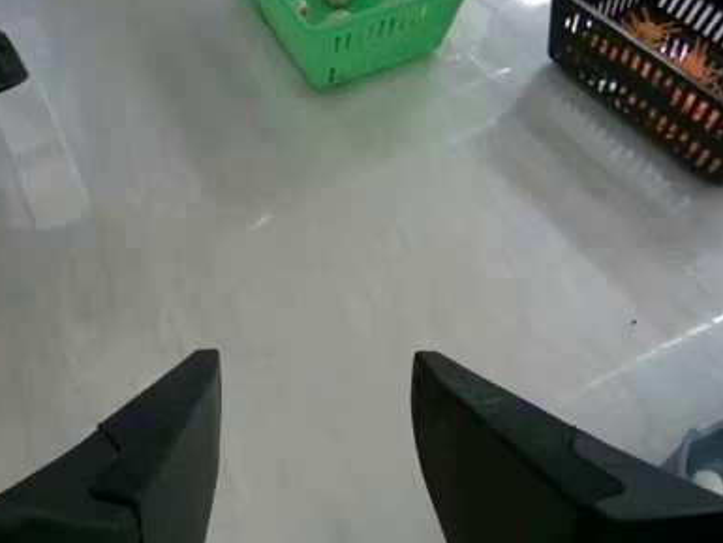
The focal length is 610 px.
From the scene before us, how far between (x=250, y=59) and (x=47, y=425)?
0.258 meters

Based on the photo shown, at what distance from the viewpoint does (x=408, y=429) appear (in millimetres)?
275

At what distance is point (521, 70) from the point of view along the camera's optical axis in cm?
40.1

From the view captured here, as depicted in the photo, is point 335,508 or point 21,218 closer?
point 335,508

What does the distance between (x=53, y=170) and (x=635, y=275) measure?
12.59 inches

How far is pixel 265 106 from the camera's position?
37.3cm

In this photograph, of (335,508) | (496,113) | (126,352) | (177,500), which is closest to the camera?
(177,500)

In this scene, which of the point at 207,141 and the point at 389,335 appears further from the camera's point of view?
the point at 207,141

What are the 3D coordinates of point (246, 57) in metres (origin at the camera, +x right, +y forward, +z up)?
(-0.075, 0.396, 0.140)

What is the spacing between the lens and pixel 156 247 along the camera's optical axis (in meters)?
0.314

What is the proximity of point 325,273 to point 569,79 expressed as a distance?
20.5 cm

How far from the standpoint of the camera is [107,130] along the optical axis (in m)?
0.355

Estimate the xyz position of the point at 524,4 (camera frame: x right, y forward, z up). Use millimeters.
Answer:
(108, 436, 180)

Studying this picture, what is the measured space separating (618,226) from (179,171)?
239 millimetres

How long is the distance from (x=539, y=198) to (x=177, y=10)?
0.274 meters

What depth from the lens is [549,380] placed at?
292mm

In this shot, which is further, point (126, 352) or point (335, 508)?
point (126, 352)

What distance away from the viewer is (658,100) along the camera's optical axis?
1.136 feet

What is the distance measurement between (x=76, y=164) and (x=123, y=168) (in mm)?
29

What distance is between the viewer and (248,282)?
1.007 feet

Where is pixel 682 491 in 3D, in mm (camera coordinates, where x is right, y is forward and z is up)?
(33, 68, -23)

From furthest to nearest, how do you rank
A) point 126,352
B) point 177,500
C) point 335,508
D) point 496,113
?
1. point 496,113
2. point 126,352
3. point 335,508
4. point 177,500

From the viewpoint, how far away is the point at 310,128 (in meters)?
0.365
